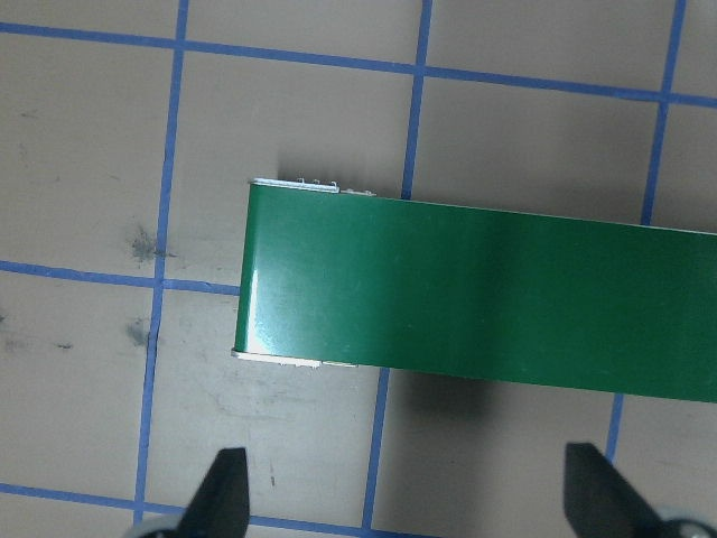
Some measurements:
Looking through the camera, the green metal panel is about 453 mm away.
